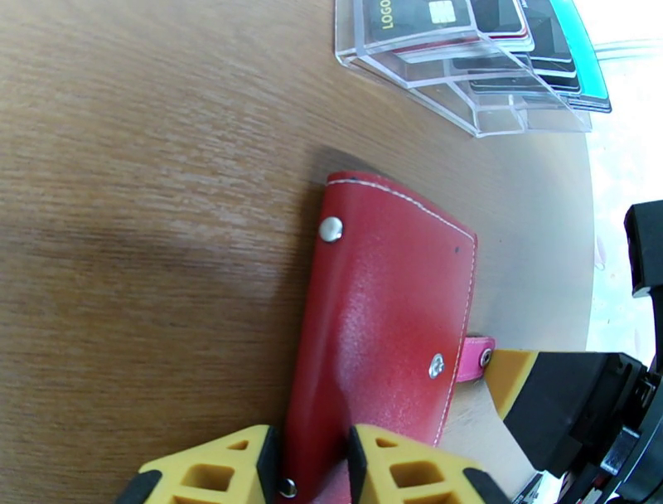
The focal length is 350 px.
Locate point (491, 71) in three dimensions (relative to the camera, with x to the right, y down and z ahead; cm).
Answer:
(6.2, -6.8, 9.8)

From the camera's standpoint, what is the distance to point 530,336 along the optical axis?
20.7cm

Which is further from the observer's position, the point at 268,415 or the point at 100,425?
the point at 268,415

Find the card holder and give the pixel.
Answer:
(380, 316)

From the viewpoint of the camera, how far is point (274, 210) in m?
0.089

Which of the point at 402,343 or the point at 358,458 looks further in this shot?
the point at 402,343

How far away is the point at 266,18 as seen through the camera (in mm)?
84

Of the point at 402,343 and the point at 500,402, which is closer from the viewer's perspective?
the point at 402,343

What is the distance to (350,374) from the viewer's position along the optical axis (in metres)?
0.085

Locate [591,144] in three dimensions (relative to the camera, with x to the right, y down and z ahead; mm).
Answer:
(488, -207, 437)

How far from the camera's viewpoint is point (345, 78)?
0.102 metres

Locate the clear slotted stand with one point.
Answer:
(490, 108)

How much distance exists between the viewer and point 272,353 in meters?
0.090

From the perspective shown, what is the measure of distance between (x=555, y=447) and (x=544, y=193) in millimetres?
189

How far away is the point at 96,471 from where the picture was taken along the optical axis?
0.199 feet

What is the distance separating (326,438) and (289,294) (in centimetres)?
4.0

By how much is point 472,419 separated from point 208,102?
0.612 feet

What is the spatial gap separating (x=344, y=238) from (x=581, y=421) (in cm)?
13.0

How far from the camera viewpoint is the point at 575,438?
0.100m
